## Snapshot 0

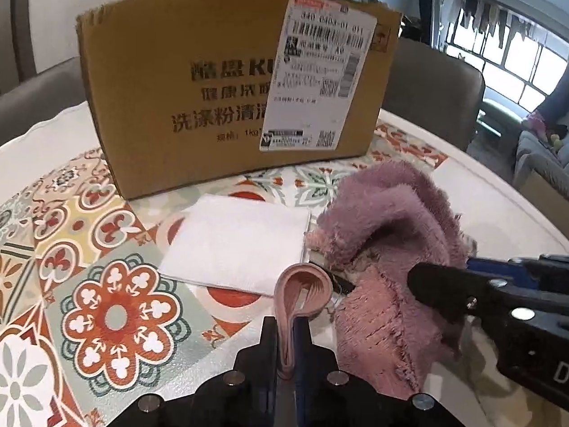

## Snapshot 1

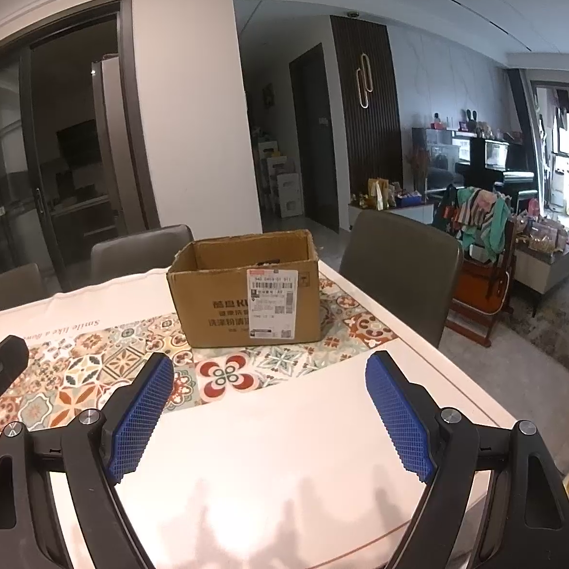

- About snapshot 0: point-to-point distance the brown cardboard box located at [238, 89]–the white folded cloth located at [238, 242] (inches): 4.0
